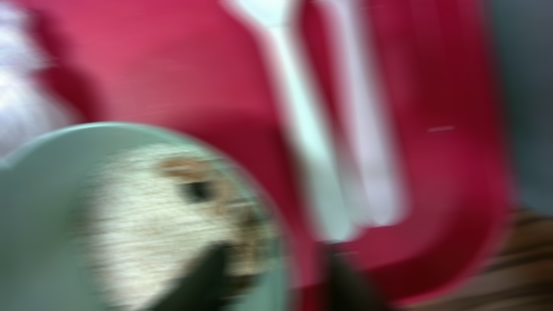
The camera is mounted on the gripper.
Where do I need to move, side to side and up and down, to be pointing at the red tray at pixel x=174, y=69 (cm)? left by 4.8 centimetres, up by 5.1 centimetres
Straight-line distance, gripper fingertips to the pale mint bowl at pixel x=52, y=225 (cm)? 10.7 centimetres
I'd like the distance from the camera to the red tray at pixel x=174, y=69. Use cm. 13.3 centimetres
